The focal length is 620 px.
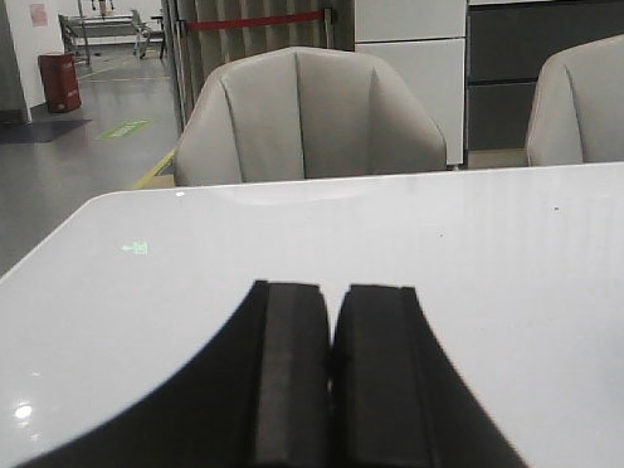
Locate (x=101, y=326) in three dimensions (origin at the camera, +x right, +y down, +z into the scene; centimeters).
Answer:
(-18.1, 7.9, 54.9)

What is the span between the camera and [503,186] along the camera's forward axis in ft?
2.674

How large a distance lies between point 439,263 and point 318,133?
618 millimetres

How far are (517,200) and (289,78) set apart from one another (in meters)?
0.572

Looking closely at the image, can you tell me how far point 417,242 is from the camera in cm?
66.9

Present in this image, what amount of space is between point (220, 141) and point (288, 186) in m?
0.284

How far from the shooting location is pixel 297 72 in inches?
46.55

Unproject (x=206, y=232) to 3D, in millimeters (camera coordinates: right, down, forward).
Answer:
(-125, -3, 743)

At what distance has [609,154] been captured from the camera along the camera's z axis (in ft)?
3.449

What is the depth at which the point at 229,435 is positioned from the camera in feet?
0.244

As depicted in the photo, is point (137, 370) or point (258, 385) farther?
point (137, 370)

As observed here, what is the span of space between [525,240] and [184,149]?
0.630 m

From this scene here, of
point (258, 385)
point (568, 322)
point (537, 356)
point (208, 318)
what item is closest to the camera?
point (258, 385)

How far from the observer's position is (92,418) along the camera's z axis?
434mm

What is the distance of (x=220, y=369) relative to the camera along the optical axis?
3.49 inches

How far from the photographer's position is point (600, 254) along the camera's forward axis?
0.606m

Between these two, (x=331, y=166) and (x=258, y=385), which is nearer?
(x=258, y=385)

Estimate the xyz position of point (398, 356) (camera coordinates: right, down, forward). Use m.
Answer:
(0.013, 0.018, 0.093)

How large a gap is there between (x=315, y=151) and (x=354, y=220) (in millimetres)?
470

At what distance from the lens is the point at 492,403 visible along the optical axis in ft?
1.361

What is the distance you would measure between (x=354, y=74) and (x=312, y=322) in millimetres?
1100

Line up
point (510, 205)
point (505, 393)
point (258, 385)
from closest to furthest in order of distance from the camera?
point (258, 385)
point (505, 393)
point (510, 205)

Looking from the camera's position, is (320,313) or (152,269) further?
(152,269)
